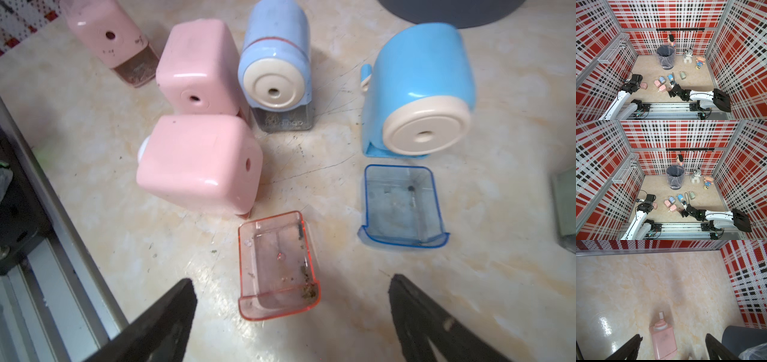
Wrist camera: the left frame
The gripper is lined up with the pale blue sharpener near 274,63 once it moves 0.5 inches left and 3.6 inches up.
From the fingertips, the distance to the bright blue sharpener near 418,91 comes to 5.1 inches.
The along-axis distance from the fingertips to the pale blue sharpener near 274,63 works out to 3.7 inches.
